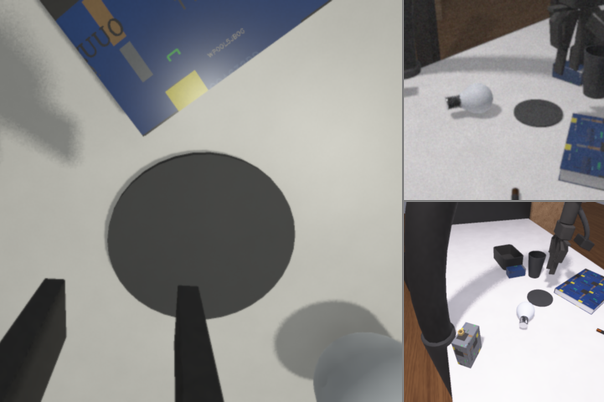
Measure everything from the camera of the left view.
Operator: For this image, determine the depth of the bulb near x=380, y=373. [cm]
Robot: I'd estimate 19.8cm.
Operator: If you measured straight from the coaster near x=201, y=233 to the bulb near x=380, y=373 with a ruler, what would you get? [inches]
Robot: 4.1in or so.
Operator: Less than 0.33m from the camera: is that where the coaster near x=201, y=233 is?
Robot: yes
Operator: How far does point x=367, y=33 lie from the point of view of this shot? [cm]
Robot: 17.6cm or so.
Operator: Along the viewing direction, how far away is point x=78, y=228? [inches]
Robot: That's 7.8in.
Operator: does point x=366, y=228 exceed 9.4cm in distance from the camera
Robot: yes
